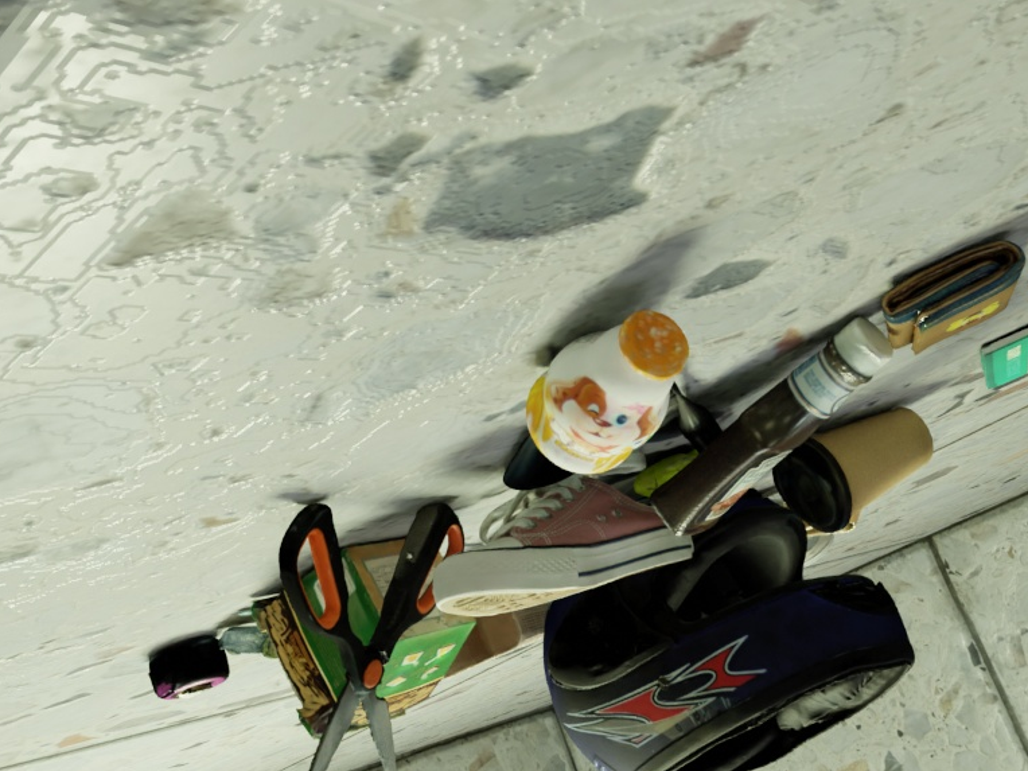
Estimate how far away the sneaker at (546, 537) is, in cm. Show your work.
Edges: (431, 590), (661, 516)
True size across the view ~ 17.0 cm
Size in pixels = sqrt((661 - 431)**2 + (590 - 516)**2) = 242 px
Focal length ~ 1230 px
Depth = focal length * true size / size in pixels = 1230 * 17.0 / 242 = 86.4 cm
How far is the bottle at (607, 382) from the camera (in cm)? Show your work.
Edges: (676, 322), (543, 455)
True size across the view ~ 9.5 cm
Size in pixels = sqrt((676 - 543)**2 + (455 - 322)**2) = 188 px
Depth = focal length * true size / size in pixels = 1230 * 9.5 / 188 = 62.2 cm
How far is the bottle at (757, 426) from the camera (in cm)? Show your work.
Edges: (662, 521), (884, 332)
True size across the view ~ 19.8 cm
Size in pixels = sqrt((884 - 662)**2 + (521 - 332)**2) = 292 px
Depth = focal length * true size / size in pixels = 1230 * 19.8 / 292 = 83.4 cm
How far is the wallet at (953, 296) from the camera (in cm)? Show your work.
Edges: (885, 328), (1025, 258)
True size across the view ~ 10.0 cm
Size in pixels = sqrt((1025 - 885)**2 + (328 - 258)**2) = 157 px
Depth = focal length * true size / size in pixels = 1230 * 10.0 / 157 = 78.3 cm
